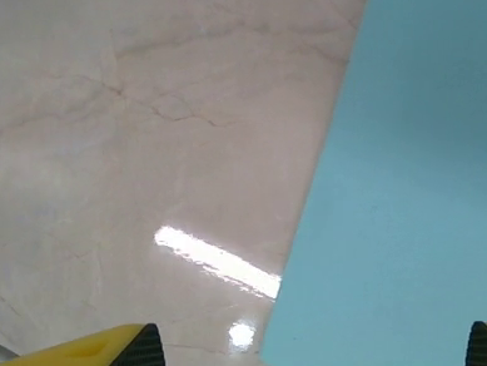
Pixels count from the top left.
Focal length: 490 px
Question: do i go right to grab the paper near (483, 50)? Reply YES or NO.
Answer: YES.

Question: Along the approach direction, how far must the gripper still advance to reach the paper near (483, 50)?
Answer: About 129 mm.

